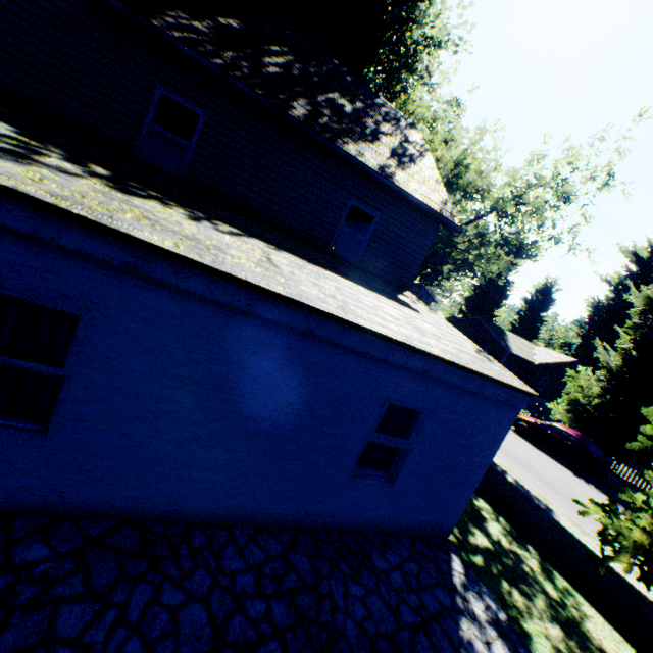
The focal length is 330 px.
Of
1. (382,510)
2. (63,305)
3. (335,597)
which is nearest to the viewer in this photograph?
(63,305)

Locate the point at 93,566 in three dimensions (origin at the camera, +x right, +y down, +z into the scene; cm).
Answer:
(-253, 261, 354)

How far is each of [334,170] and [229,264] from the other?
19.9 feet

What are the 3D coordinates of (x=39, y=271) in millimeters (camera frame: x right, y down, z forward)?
(-2768, -526, 3146)

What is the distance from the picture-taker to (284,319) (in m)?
4.09

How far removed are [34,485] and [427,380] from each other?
5.28 meters

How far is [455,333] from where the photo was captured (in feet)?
25.6

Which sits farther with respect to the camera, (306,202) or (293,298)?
(306,202)

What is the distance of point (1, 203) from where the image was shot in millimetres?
2867

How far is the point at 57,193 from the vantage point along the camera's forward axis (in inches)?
125

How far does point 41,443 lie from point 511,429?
73.6 ft

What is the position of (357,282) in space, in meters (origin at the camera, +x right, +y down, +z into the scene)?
(0.69, -0.99, 7.27)

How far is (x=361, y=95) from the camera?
39.7 ft

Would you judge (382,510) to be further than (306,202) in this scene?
No

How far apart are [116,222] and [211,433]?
2.69 metres

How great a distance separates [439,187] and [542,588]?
1114 cm

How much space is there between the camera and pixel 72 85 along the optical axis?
6.48 m

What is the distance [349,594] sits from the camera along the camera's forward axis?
4.55m

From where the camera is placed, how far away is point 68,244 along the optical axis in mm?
3115

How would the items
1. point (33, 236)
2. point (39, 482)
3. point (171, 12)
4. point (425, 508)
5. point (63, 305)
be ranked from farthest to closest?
point (171, 12) > point (425, 508) > point (39, 482) > point (63, 305) > point (33, 236)

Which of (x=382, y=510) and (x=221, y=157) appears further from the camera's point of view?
(x=221, y=157)

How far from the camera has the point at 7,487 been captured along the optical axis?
3.62 meters

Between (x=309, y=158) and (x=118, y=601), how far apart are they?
891 centimetres
